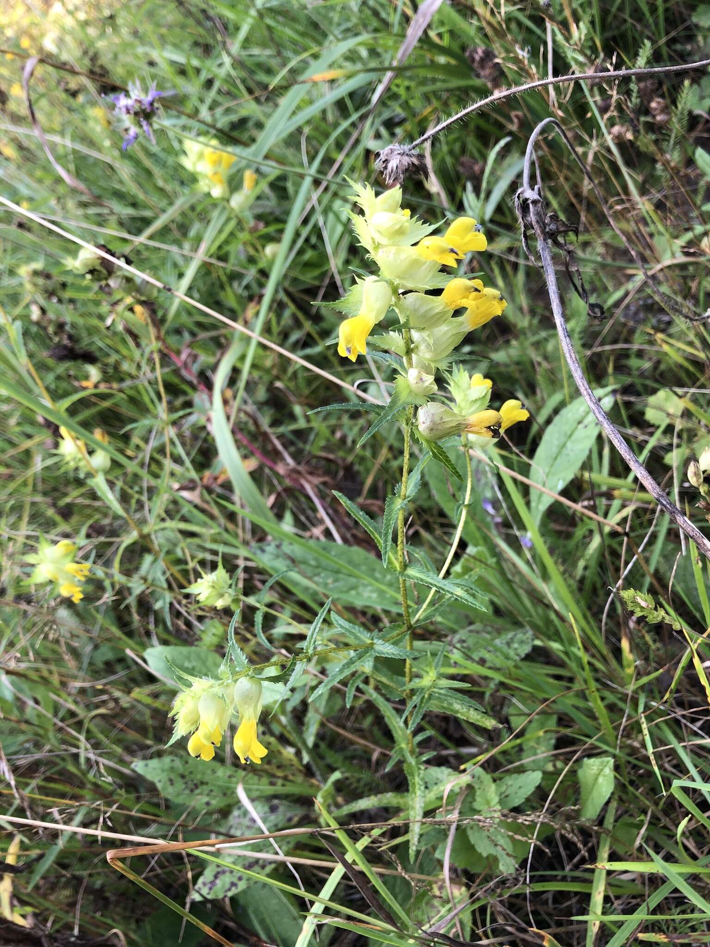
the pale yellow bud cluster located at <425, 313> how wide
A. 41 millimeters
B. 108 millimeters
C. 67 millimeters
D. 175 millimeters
A
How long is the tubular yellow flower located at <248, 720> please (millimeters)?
22 millimeters
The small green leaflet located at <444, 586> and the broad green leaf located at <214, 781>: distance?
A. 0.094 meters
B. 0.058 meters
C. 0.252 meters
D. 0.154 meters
D
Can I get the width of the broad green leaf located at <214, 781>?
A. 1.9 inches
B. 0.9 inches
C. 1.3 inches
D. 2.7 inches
B
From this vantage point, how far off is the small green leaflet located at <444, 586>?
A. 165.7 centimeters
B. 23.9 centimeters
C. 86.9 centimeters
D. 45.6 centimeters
B
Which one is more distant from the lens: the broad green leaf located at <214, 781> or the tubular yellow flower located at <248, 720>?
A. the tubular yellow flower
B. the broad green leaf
B
